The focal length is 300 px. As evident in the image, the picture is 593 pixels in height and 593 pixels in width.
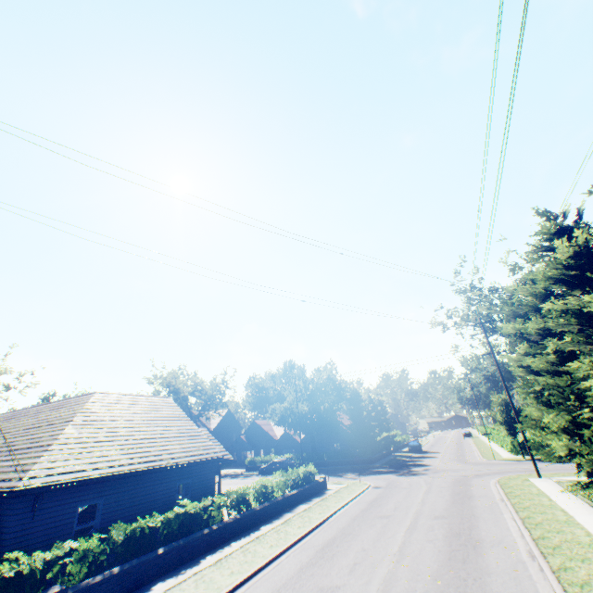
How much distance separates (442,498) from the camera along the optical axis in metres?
17.7

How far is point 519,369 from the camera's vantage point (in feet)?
64.4

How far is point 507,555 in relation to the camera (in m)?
9.82

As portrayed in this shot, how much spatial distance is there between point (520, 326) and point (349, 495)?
54.1ft

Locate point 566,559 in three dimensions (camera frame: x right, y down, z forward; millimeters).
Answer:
(8134, 7911, 8930)

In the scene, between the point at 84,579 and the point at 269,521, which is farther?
the point at 269,521

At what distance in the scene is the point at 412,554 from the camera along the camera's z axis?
10586 millimetres

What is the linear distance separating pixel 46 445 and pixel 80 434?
1364 mm

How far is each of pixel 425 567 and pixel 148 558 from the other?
954 centimetres

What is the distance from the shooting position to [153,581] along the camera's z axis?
10.4 m

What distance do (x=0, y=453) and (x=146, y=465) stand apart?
6808 mm

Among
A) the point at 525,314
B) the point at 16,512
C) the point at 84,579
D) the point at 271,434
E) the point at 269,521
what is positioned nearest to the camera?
the point at 84,579

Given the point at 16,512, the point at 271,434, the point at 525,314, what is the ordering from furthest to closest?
the point at 271,434 > the point at 525,314 > the point at 16,512

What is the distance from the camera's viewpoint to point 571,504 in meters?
13.9

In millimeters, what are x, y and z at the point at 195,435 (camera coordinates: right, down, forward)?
(-6667, 9164, 19484)

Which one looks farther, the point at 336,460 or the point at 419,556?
the point at 336,460

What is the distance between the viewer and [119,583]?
9.66 m

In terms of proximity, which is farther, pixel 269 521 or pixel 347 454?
pixel 347 454

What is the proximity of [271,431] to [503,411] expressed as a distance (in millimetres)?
39534

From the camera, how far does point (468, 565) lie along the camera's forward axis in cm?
939

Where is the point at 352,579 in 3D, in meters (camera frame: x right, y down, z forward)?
(1.75, 8.84, 9.26)

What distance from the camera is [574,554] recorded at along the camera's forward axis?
9.16 metres

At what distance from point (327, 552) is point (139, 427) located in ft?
39.1
